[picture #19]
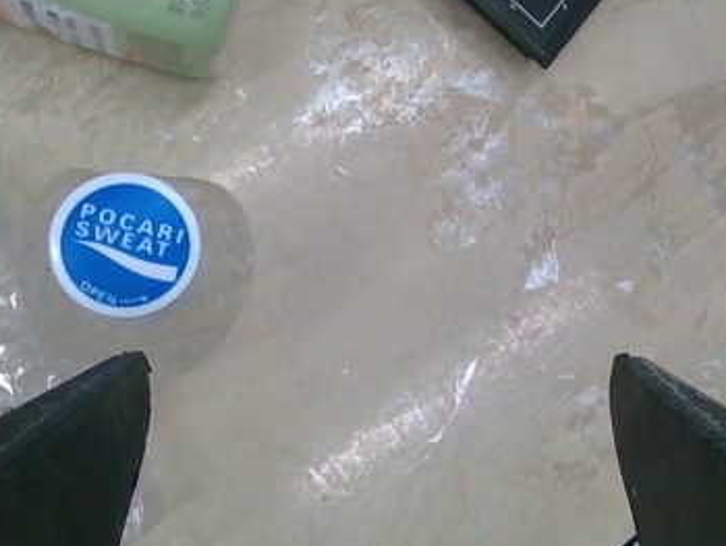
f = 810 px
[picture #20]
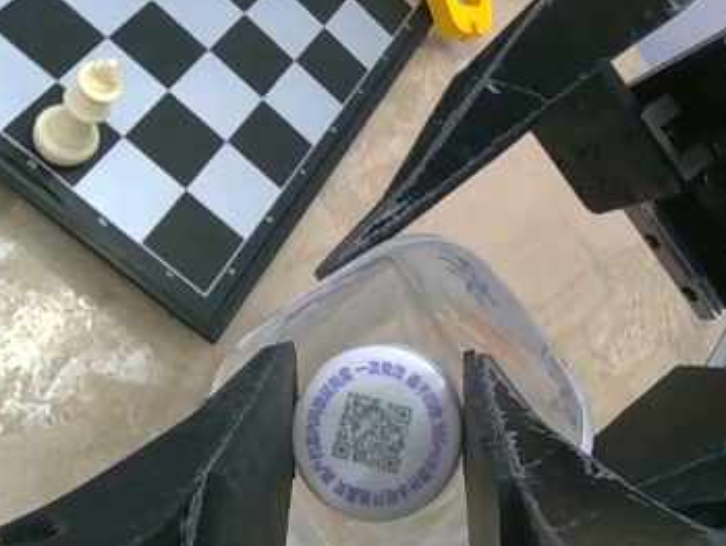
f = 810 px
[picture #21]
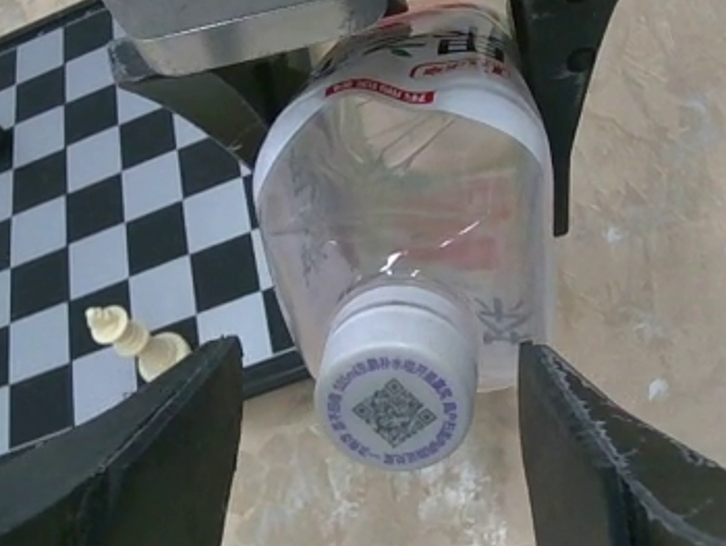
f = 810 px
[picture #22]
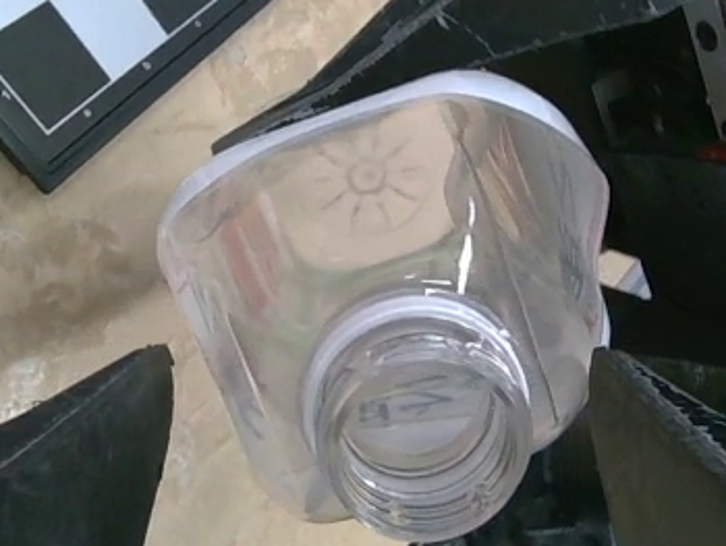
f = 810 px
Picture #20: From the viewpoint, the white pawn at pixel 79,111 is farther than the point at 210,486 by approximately 22.4cm.
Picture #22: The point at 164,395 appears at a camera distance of 14.8cm.
